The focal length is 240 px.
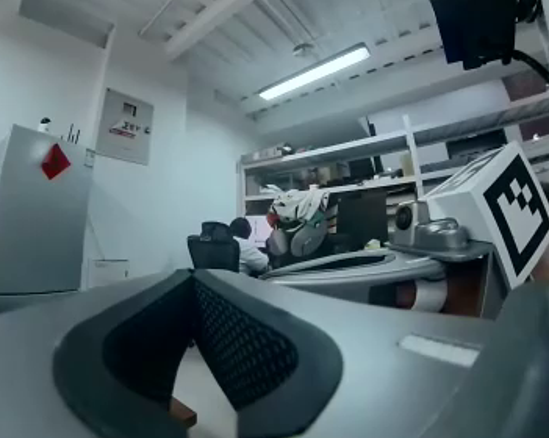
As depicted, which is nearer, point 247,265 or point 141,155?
point 141,155

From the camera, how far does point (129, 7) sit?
1.22m

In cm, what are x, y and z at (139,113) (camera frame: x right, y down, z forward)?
(-112.2, -88.8, 164.3)

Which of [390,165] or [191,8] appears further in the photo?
[390,165]

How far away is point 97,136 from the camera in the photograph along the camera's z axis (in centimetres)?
133.0

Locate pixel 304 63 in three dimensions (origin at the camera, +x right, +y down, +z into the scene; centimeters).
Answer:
(46.7, -182.3, 253.9)

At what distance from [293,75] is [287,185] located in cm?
170.6

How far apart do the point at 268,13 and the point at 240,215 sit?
7.885 ft

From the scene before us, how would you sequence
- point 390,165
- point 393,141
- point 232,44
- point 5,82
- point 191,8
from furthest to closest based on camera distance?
1. point 390,165
2. point 393,141
3. point 232,44
4. point 191,8
5. point 5,82

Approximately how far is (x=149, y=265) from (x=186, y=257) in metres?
0.43

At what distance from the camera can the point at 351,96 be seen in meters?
3.10

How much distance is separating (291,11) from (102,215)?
2.42m

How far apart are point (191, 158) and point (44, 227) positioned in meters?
1.84

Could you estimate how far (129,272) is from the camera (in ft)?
5.33

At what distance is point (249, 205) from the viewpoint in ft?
10.64

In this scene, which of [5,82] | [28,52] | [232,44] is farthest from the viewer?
[232,44]

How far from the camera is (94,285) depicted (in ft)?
4.51

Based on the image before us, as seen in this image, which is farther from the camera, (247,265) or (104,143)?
(247,265)

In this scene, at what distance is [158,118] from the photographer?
182.7cm

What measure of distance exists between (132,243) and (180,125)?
123.4 centimetres

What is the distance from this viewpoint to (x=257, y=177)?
3.20 metres

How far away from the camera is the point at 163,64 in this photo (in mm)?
1841

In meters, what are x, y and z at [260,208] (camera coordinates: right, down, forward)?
(-0.191, -0.139, 3.384)
